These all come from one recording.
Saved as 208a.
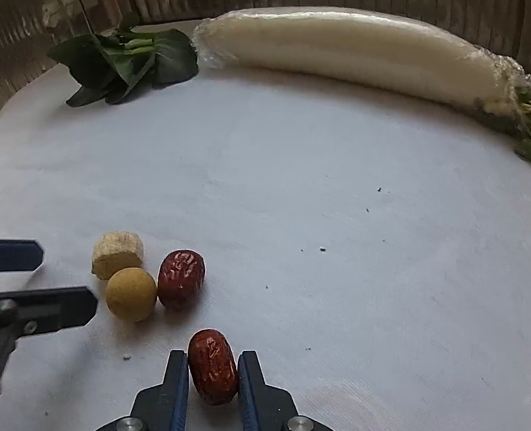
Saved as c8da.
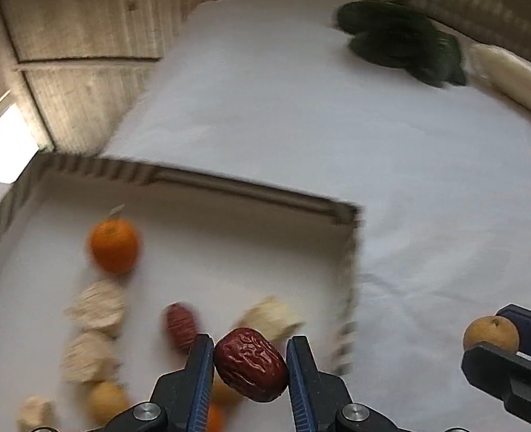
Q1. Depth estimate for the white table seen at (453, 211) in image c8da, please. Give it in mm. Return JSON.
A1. {"estimate_mm": 251}

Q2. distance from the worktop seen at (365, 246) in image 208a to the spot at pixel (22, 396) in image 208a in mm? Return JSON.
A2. {"estimate_mm": 191}

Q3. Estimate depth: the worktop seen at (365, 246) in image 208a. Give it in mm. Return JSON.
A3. {"estimate_mm": 161}

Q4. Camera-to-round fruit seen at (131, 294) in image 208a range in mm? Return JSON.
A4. {"estimate_mm": 129}

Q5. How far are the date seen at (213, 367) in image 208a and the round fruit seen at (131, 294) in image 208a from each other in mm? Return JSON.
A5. {"estimate_mm": 50}

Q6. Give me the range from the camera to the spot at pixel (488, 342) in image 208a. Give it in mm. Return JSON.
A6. {"estimate_mm": 122}

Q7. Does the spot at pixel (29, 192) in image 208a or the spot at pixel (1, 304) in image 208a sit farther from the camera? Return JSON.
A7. {"estimate": "spot at pixel (29, 192) in image 208a"}

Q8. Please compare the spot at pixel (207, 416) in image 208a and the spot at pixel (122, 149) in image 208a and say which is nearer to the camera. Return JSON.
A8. {"estimate": "spot at pixel (207, 416) in image 208a"}

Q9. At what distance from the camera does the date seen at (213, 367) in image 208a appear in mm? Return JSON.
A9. {"estimate_mm": 105}

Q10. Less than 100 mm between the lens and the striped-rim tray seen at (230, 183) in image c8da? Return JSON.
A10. {"estimate": false}

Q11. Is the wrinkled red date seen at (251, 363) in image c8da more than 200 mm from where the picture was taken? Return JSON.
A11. {"estimate": false}

